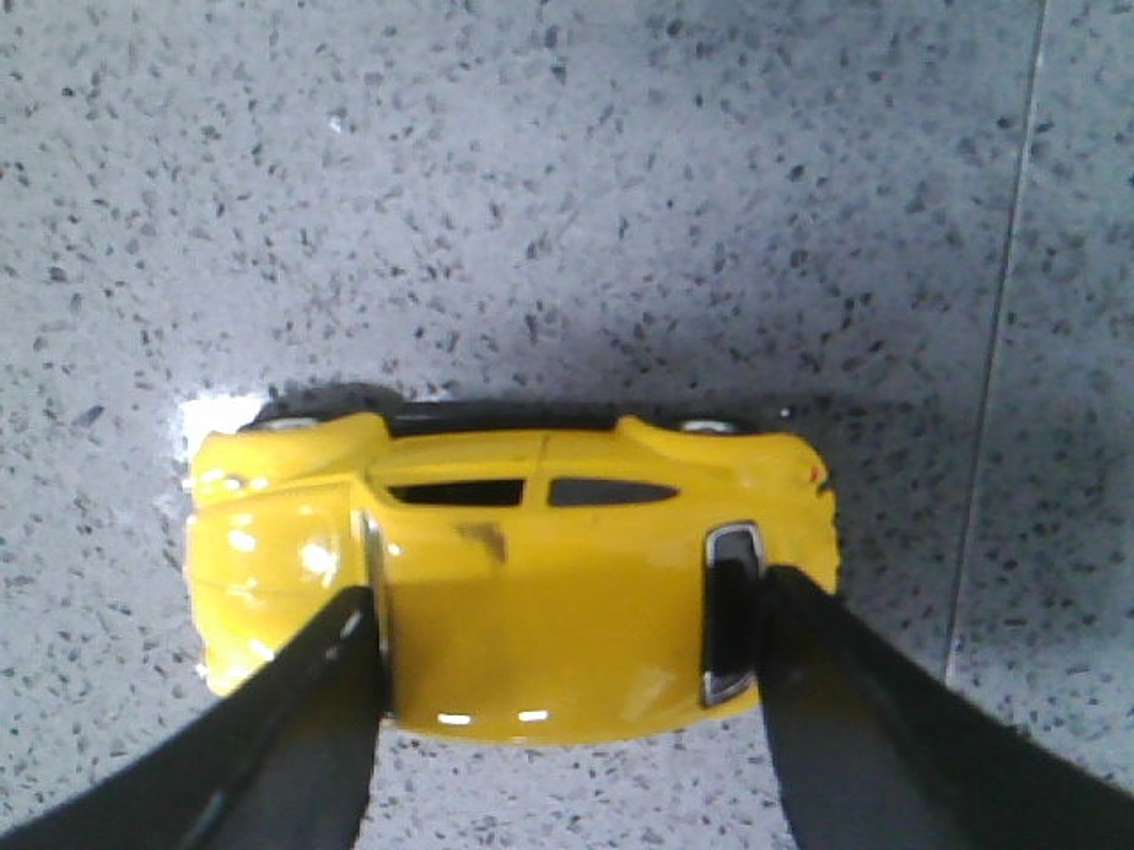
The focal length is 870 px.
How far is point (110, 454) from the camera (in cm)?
15.8
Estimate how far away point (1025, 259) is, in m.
0.143
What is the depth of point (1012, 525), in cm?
15.1
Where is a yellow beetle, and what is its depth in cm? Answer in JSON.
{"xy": [560, 576], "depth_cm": 11.5}
